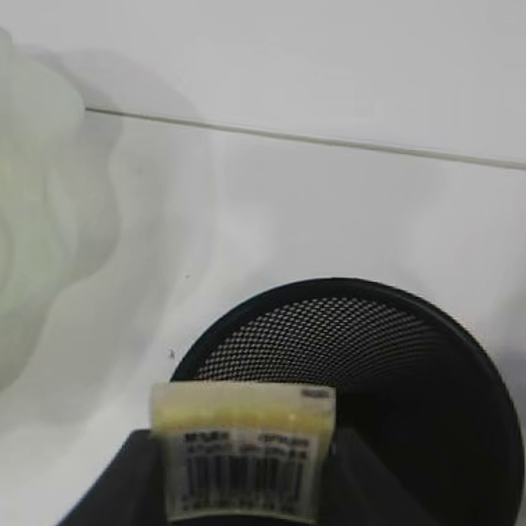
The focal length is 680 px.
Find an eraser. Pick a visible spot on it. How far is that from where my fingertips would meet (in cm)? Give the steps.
Where the fingertips would meet: pixel (239, 450), depth ≈ 12.1 cm
Eraser: pixel (243, 453), depth ≈ 11.6 cm
Ahead = object depth − fingertip depth = 11.6 − 12.1 = -0.5 cm
Right of the fingertips ≈ 0.1 cm
Down from the fingertips ≈ -0.1 cm
Straight-line distance = √(ahead² + right² + down²) = √((-0.5)² + 0.1² + (-0.1)²) = 0.5 cm
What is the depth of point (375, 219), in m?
0.291
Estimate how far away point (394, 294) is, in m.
0.166
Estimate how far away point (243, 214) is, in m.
0.308
